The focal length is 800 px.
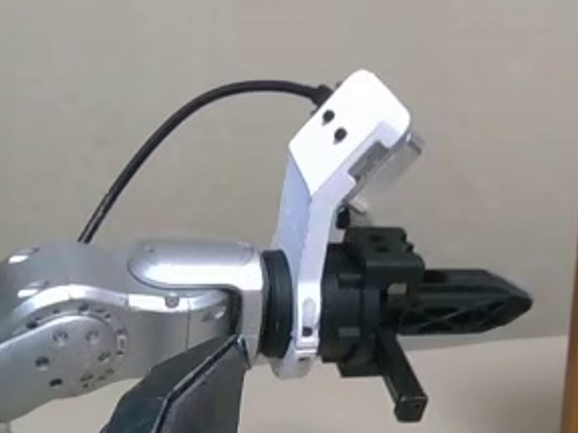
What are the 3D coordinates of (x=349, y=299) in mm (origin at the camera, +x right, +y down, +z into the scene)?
(26, 35, 330)

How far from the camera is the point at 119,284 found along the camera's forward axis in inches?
11.84

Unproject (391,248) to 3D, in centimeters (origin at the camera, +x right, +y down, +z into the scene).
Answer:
(4.6, 1.4, 34.6)

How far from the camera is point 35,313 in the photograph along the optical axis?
0.943 ft

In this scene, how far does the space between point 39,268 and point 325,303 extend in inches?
4.41

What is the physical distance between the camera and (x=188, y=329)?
30.7 centimetres

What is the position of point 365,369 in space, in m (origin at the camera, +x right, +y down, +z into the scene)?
(0.035, 0.069, 0.349)

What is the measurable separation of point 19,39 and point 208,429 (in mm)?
711

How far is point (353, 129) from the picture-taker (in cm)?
30.3

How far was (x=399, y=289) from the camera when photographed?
1.097ft

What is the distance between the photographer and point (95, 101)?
2.496ft

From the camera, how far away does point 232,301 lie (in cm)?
31.7

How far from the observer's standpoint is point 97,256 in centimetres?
30.9

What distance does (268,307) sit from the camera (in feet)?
1.059
